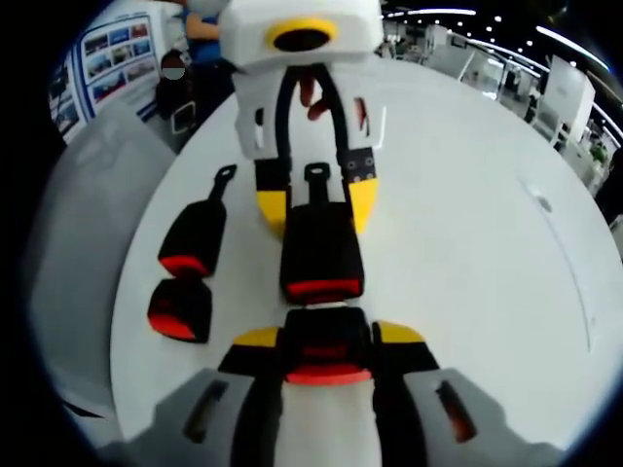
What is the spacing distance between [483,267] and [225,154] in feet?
1.141

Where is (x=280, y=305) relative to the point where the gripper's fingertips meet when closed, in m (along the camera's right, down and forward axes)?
(-0.033, -0.013, 0.012)

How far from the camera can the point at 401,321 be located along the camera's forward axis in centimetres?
12.4

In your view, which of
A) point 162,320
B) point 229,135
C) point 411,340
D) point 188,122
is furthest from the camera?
point 188,122

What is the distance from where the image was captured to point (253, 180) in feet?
0.720

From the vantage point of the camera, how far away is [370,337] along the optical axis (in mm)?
107

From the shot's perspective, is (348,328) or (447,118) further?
(447,118)

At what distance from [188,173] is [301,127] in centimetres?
18.8

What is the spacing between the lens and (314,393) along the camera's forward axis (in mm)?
101

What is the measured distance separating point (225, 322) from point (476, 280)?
0.663 feet

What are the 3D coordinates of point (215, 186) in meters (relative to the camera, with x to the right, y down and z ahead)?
(-0.125, -0.059, 0.213)

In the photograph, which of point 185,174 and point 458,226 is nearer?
point 458,226

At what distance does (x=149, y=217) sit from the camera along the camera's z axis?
0.208 meters

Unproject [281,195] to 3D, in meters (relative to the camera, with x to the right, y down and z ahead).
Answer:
(-0.027, -0.028, 0.137)

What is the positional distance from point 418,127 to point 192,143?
0.421 metres

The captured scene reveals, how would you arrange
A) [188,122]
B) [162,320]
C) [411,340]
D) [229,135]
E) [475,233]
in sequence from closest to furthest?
[411,340] → [162,320] → [475,233] → [229,135] → [188,122]

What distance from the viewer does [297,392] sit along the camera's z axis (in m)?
0.102

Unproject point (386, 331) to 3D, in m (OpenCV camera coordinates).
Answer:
(0.033, 0.049, 0.094)

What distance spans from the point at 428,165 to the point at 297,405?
272 millimetres

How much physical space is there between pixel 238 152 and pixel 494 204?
350 mm

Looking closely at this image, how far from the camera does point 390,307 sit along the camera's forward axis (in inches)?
5.14

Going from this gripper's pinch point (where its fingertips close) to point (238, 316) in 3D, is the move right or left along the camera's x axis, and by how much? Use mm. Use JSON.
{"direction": "left", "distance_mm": 65}

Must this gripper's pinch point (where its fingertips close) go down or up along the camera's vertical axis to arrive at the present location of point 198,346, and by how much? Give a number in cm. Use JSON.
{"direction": "down", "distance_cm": 2.3}

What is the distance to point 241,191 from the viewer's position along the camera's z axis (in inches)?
8.28

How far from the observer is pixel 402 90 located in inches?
17.01

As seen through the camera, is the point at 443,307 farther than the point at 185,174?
No

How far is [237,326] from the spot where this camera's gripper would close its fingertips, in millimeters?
65
